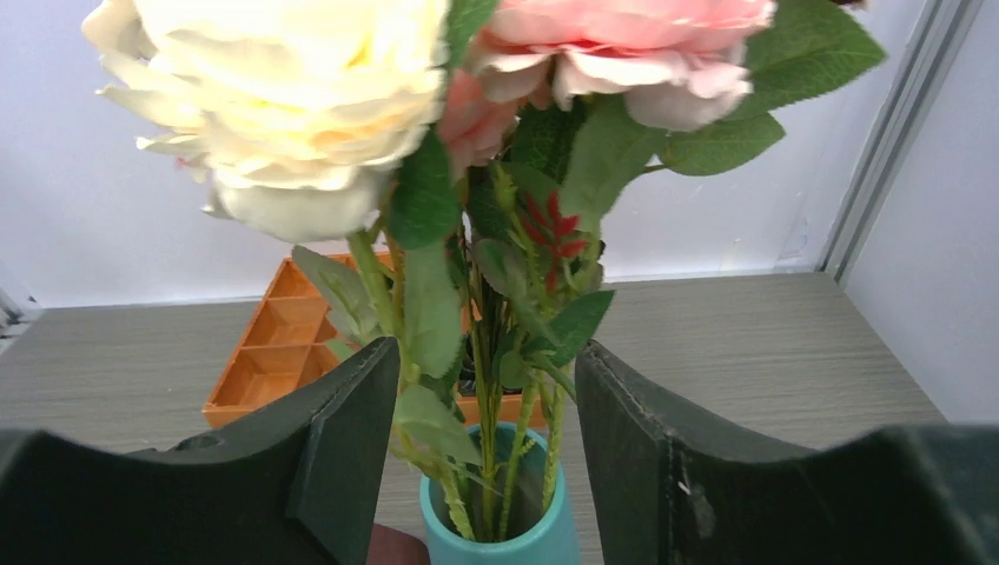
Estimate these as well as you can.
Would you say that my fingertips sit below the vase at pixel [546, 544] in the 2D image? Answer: no
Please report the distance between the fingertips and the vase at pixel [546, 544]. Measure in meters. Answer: 0.130 m
